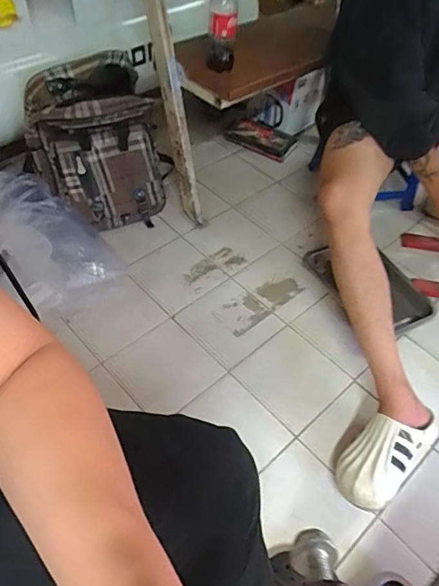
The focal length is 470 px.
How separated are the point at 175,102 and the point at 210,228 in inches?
14.05

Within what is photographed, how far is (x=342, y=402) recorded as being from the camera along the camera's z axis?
3.266ft

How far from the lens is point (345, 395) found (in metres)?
1.005

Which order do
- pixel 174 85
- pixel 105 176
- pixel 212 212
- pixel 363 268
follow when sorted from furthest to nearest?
pixel 212 212 → pixel 105 176 → pixel 174 85 → pixel 363 268

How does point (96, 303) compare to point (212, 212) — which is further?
point (212, 212)

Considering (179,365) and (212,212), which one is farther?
(212,212)

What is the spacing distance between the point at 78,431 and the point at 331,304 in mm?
913

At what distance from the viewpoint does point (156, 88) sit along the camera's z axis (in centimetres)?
109.9

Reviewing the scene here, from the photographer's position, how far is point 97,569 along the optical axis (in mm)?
216

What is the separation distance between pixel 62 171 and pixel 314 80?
27.96 inches

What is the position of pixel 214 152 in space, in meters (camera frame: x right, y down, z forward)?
(-0.017, -0.446, 1.490)

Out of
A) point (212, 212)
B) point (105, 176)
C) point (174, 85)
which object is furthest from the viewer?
point (212, 212)

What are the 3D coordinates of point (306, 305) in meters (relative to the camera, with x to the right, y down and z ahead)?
(0.209, 0.030, 1.127)

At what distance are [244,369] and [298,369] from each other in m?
0.124

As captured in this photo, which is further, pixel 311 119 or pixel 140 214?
pixel 311 119

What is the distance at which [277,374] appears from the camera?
1030 millimetres

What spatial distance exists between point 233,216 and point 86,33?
557mm

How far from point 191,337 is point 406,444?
0.489 m

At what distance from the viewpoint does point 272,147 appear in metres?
1.373

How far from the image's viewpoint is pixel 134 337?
1.083 metres

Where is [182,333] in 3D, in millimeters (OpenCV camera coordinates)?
(-85, 92, 1074)

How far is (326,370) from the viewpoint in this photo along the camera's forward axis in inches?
40.95

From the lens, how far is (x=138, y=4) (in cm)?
103.9
